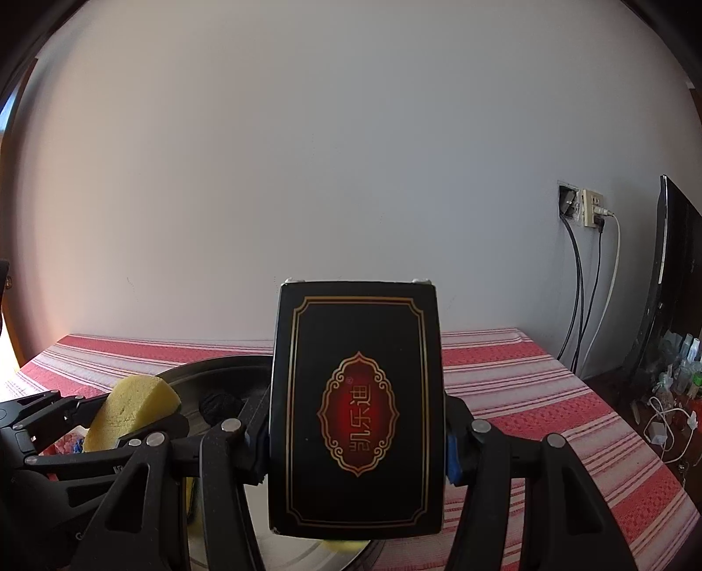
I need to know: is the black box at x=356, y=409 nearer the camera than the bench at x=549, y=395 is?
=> yep
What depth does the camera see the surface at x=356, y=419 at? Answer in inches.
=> ~3.2 in
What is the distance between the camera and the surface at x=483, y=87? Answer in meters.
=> ~0.301 m
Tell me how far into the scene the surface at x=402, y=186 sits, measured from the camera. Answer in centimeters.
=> ~36.8 cm
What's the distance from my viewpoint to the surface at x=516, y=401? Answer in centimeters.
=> ~29.1 cm
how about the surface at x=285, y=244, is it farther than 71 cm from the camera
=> nope
